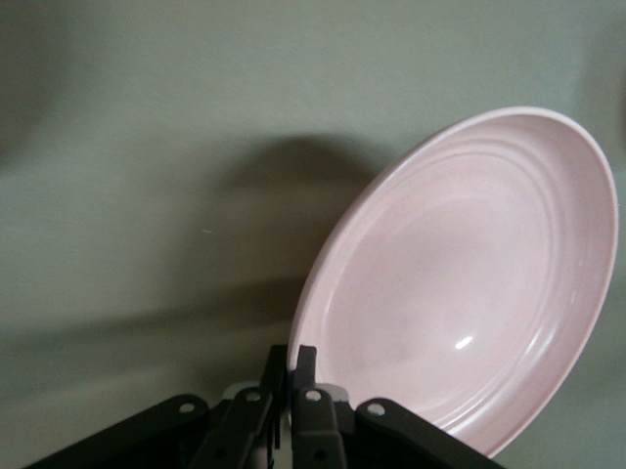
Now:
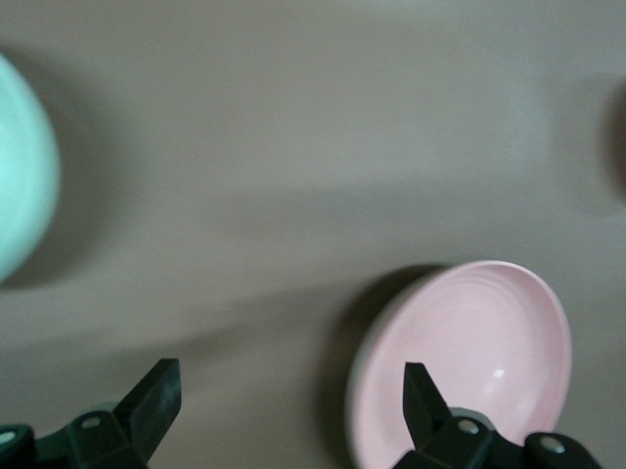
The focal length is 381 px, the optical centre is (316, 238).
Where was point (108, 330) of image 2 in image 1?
[70, 251]
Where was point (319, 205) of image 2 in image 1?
[337, 122]
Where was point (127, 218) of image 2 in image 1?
[99, 106]
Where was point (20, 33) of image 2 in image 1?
out of view
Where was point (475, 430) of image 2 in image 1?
on the gripper
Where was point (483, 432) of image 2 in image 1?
on the gripper
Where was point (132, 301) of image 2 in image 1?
[103, 216]
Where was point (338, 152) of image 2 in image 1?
[365, 60]
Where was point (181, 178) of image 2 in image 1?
[172, 62]
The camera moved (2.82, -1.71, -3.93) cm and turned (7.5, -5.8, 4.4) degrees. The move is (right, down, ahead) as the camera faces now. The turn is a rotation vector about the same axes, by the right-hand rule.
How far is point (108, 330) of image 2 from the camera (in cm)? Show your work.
Match in image 1: (70, 251)
Lens distortion: small
With the camera's turn undone = (70, 251) rotated by (-7.5, 5.8, -4.4) degrees = (122, 316)
Parallax in x = 122 - 108 = 14 px
Pixels from centre = 122 - 316 = -194 px
Depth = (focal length * move right - pixels from centre * move ahead) / parallax = (381 * 2.82 - (-194) * (-3.93)) / 14 = (1074.42 - 762.42) / 14 = 312 / 14 = 22.3 cm
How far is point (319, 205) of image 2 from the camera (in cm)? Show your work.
Match in image 1: (337, 122)
Lens distortion: small
With the camera's turn undone = (337, 122) rotated by (-7.5, 5.8, -4.4) degrees = (368, 171)
Parallax in x = 368 - 319 = 49 px
Pixels from centre = 368 - 316 = 52 px
Depth = (focal length * move right - pixels from centre * move ahead) / parallax = (381 * 2.82 - 52 * (-3.93)) / 49 = (1074.42 - (-204.36)) / 49 = 1278.78 / 49 = 26.1 cm
